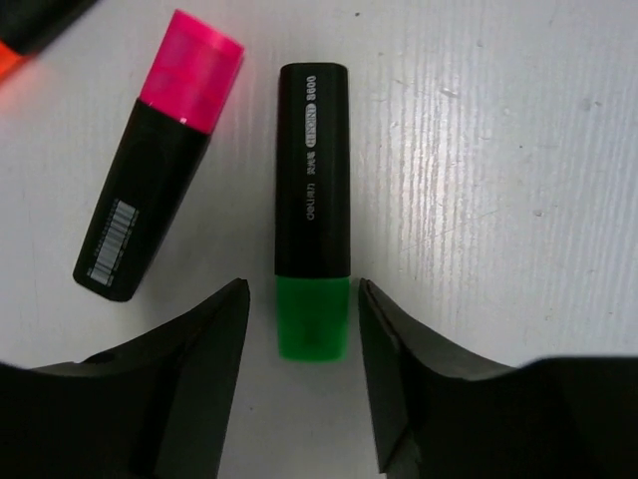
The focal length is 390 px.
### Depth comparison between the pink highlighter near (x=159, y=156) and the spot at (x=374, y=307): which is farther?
pink highlighter near (x=159, y=156)

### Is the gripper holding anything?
No, its open fingers are on either side of the green end of a highlighter but don't appear to be gripping it.

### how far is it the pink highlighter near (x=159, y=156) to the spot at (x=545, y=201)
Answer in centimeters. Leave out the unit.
14.0

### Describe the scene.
Three highlighters with black bodies or caps lie on a pale, scuffed surface, one with green, one with pink and one with orange, the last only partly in view. Two dark gripper fingers reach in from the bottom, on either side of the green end.

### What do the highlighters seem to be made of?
Plastic.

